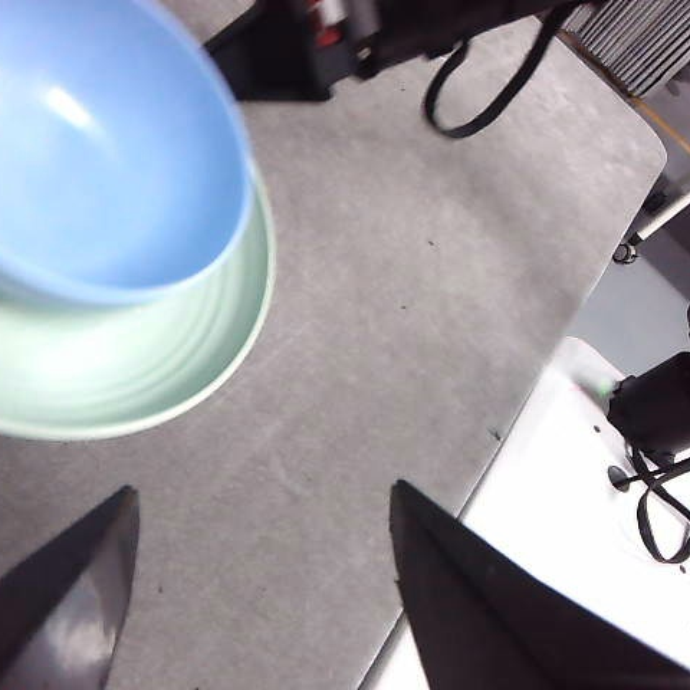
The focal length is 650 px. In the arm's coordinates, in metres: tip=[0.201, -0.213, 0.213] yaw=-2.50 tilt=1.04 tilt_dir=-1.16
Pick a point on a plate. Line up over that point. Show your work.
Plate: at (42, 390)
Going straight down, the gripper lands at: (99, 683)
Gap right in the image ≈ -0.047 m
Gap up in the image ≈ 0.104 m
Image right, in the arm's axes = (cos(yaw), sin(yaw)) = (cos(-2.50), sin(-2.50)) = (-0.801, -0.598)
Image up, in the arm's axes = (-sin(yaw), cos(yaw)) = (0.598, -0.801)
Move = gap right * image right + gap up * image up = -0.047 * (-0.801, -0.598) + 0.104 * (0.598, -0.801) = (0.100, -0.055) m
New position = tip + move = (0.201, -0.213) + (0.100, -0.055) = (0.301, -0.268) m
Length of the move = sqrt(0.100^2 + (-0.055)^2) = 0.114 m
Lined up before the move (within 0.02 m)? 0.114 >= 0.02, so no
